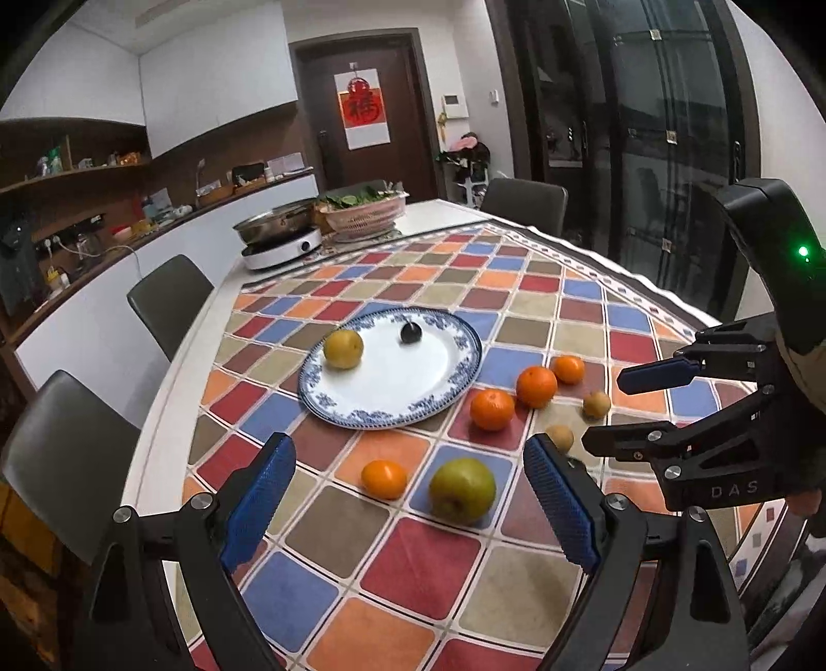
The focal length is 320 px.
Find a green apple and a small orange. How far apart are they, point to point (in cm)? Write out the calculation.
Green apple: at (461, 490), depth: about 19.0 cm
Small orange: at (383, 478), depth: about 22.7 cm
Gap in the image plane: about 5.4 cm
Depth gap = 22.7 - 19.0 = 3.7 cm
Straight-line distance = sqrt(gap in the image plane^2 + depth gap^2) = sqrt(5.4^2 + 3.7^2) = 6.5 cm
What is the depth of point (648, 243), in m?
1.110
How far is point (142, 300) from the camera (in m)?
0.629
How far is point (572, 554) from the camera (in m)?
0.064
